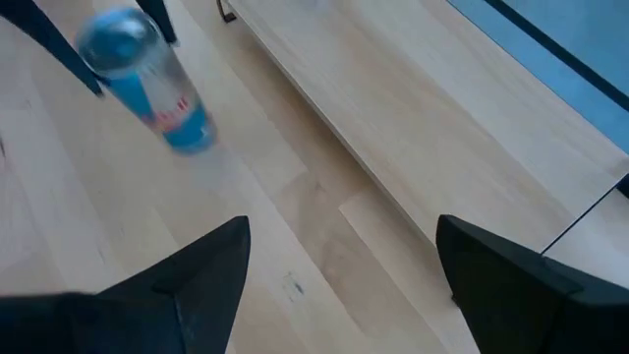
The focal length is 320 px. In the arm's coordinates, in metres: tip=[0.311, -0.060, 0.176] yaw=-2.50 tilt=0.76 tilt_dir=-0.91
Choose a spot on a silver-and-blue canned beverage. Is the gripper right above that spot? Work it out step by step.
Silver-and-blue canned beverage: at (123, 48)
Where the gripper would land: (329, 280)
Gap right in the picture ≈ -0.126 m
Gap up in the picture ≈ 0.120 m
Picture right, in the arm's axes = (cos(yaw), sin(yaw)) = (cos(-2.50), sin(-2.50)) = (-0.801, -0.598)
Picture up, in the arm's axes = (-sin(yaw), cos(yaw)) = (0.598, -0.801)
Move = gap right * picture right + gap up * picture up = -0.126 * (-0.801, -0.598) + 0.120 * (0.598, -0.801) = (0.173, -0.021) m
New position = tip + move = (0.311, -0.060) + (0.173, -0.021) = (0.484, -0.081) m
Length of the move = sqrt(0.173^2 + (-0.021)^2) = 0.174 m
Lined up (within 0.02 m)? 0.174 >= 0.02, so no
